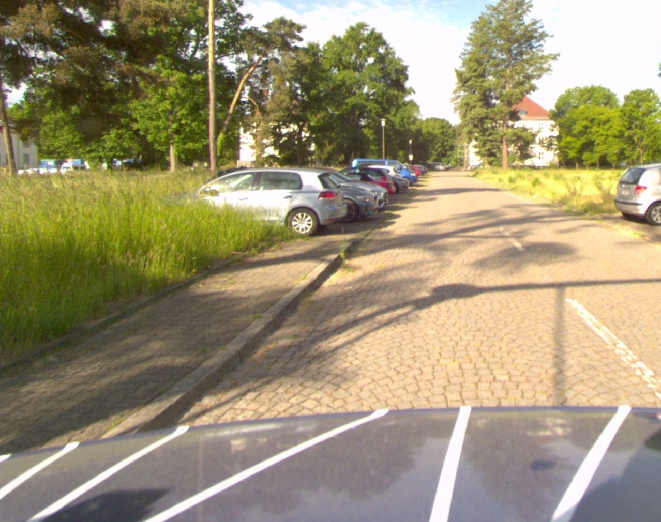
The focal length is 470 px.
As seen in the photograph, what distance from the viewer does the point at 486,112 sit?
66.9 meters

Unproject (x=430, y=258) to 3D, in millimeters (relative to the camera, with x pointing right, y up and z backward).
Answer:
(1783, 8, -8289)

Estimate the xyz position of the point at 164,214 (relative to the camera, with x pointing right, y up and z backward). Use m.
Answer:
(-2.23, 0.73, -7.68)

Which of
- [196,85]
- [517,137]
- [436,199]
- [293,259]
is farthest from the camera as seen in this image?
[517,137]

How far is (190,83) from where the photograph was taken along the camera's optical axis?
53179mm

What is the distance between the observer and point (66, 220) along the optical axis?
6.39 metres

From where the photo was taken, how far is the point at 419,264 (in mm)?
7947

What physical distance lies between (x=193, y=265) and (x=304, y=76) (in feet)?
220

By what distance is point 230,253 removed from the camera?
811cm

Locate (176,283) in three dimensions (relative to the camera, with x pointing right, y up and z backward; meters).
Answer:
(-1.70, -0.21, -6.55)

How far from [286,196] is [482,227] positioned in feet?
15.6

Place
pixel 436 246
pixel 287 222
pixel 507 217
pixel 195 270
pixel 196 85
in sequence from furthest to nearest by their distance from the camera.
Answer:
pixel 196 85 > pixel 507 217 > pixel 287 222 > pixel 436 246 > pixel 195 270

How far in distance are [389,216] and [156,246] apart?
30.6 ft

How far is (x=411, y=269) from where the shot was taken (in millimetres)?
7539

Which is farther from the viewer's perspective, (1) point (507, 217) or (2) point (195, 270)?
(1) point (507, 217)

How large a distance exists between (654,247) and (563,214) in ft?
18.3

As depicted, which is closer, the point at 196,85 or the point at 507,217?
the point at 507,217

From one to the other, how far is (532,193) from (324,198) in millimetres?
14209

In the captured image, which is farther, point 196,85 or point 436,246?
point 196,85

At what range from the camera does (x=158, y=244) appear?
7053 mm

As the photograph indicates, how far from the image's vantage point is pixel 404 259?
8384 millimetres

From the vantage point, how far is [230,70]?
63.4 m

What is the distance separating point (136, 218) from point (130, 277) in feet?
3.81
